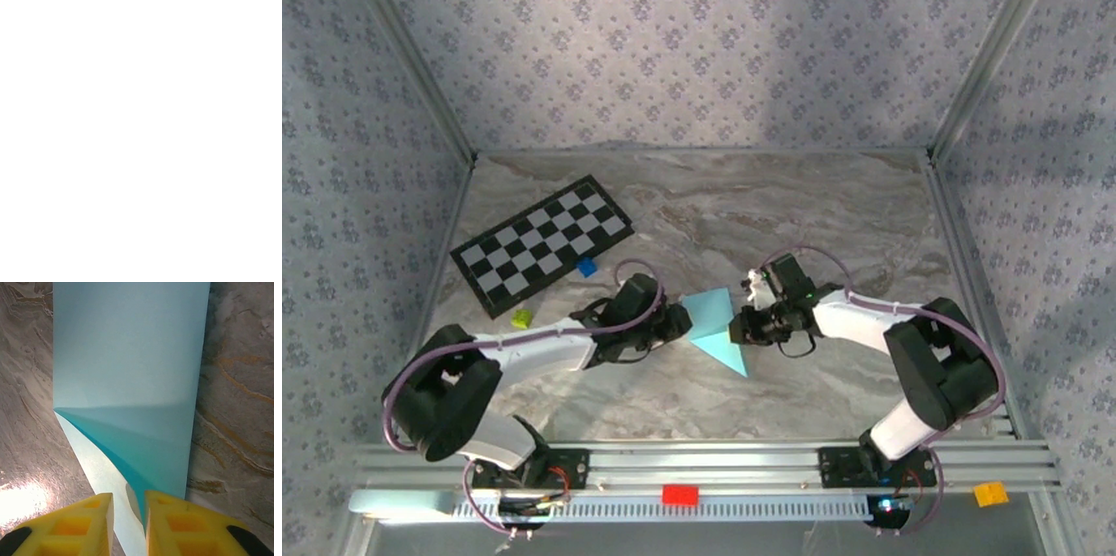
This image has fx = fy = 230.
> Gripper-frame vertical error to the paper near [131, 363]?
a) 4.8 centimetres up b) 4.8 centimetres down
a
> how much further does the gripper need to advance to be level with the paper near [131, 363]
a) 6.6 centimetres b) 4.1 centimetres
b
